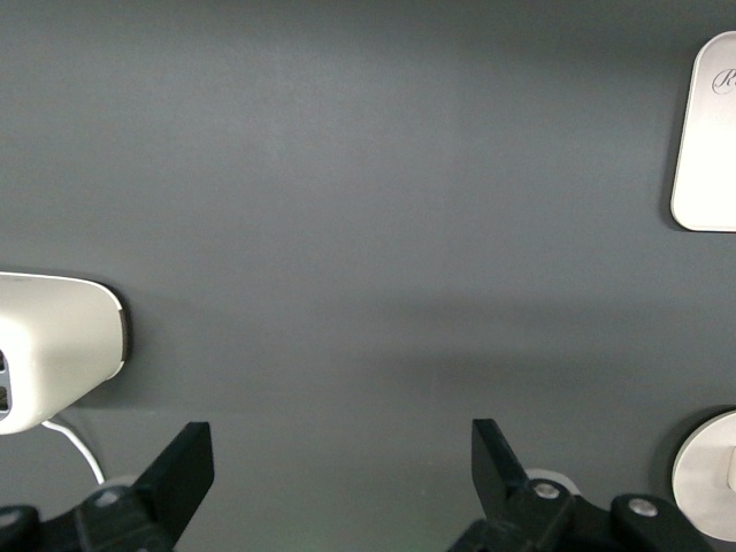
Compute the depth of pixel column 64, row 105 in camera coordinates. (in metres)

The camera is 0.531 metres from pixel column 64, row 105.

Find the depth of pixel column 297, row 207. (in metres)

I'd say 0.551 metres.

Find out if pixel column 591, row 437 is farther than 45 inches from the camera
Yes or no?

No.

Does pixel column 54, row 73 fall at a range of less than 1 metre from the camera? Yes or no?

Yes.

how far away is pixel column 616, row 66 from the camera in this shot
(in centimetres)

Pixel column 616, row 66 sits about 51.3 centimetres away.

